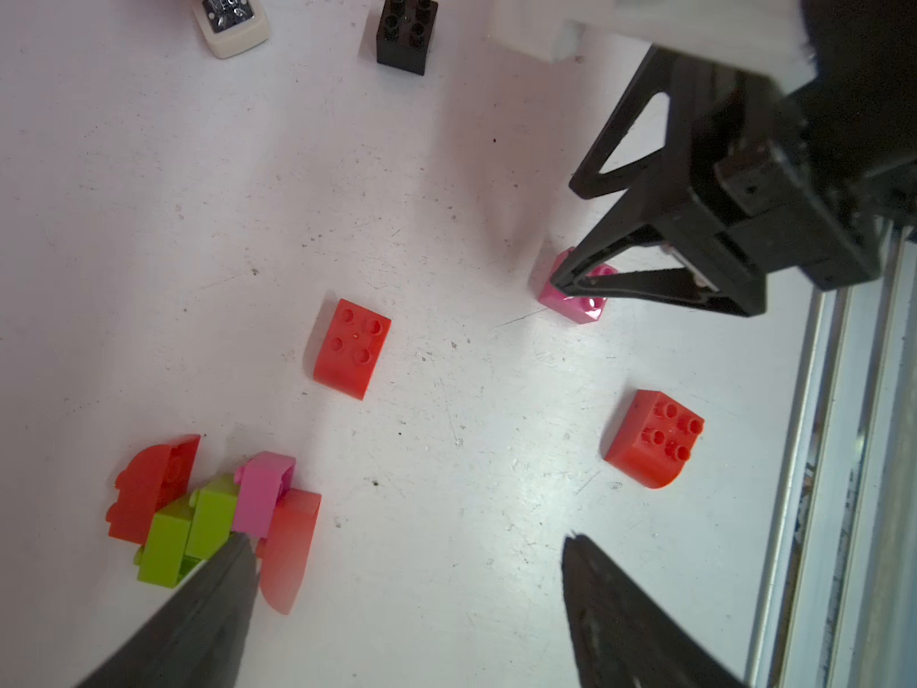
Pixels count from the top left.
> Which sideways move, left or right, gets the gripper away from the red four-stud plastic brick at (x=660, y=428)?
left
> gripper needs to line up with the pink brick at (x=583, y=309) — move left or right?
right
> Within the camera frame, is the red four-stud plastic brick at (x=660, y=428) situated up or down from the pink brick at (x=583, y=309)?
down
